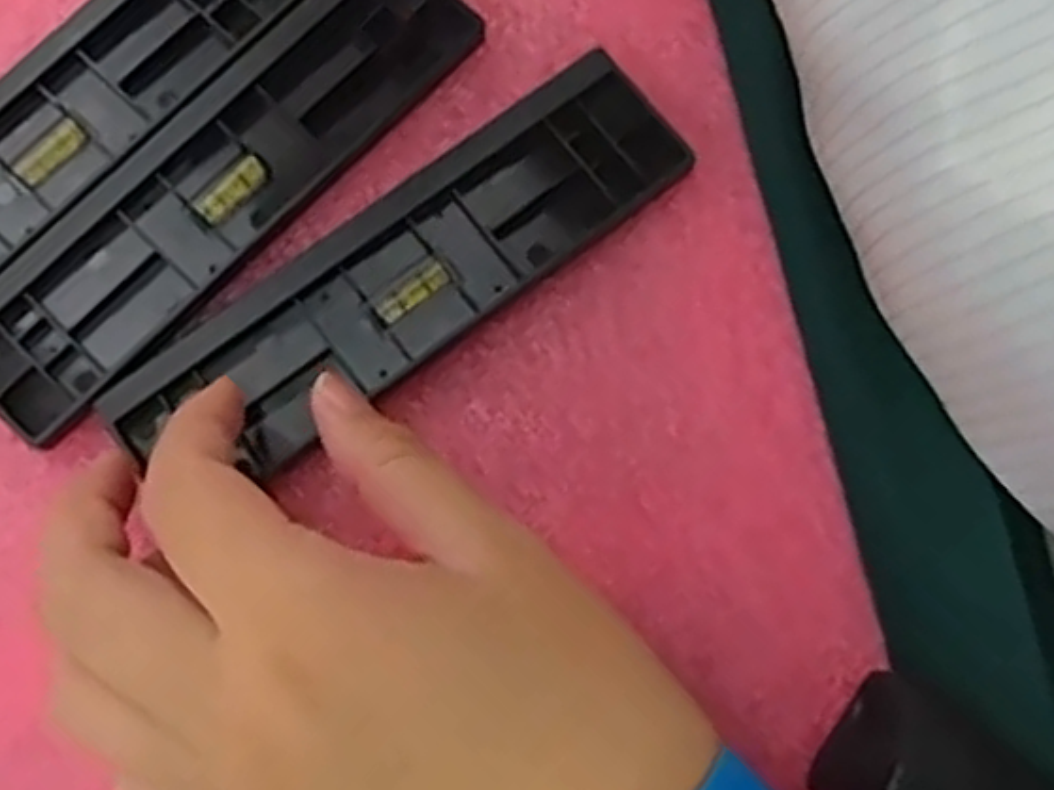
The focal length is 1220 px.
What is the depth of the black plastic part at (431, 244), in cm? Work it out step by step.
Endpoints: (136, 459), (647, 98)
Physical size ~ 16.0 cm
Apparent size = sqrt((647 - 136)**2 + (459 - 98)**2) = 626 px
Distance = focal length * physical size / apparent size = 1220 * 16.0 / 626 = 31.2 cm
